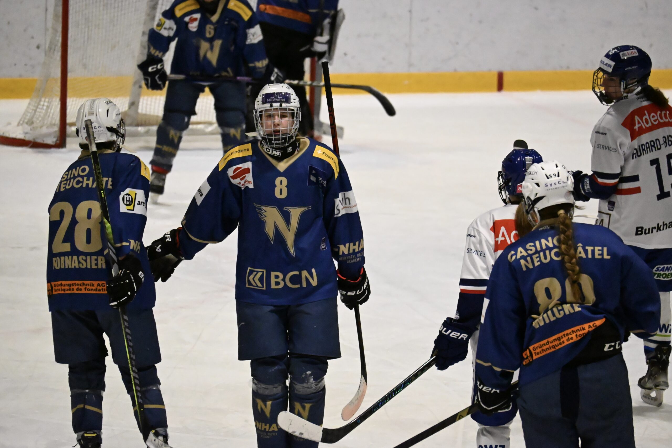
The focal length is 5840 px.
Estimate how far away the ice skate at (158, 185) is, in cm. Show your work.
Opposite edges: (158, 172), (153, 204)
Real size ≈ 21.3 cm
Size in pixels = √((158 − 153)² + (204 − 172)²) = 32 px
Depth = focal length × real size / size in pixels = 5840 × 21.3 / 32 = 3887.2 cm
